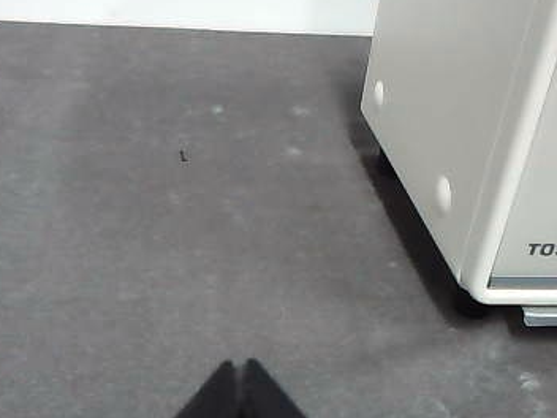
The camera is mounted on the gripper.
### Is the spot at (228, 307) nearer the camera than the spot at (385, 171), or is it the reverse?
spot at (228, 307)

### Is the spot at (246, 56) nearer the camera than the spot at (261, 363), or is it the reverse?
spot at (261, 363)

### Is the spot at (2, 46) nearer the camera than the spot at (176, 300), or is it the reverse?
spot at (176, 300)

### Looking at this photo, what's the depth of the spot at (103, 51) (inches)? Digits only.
25.2

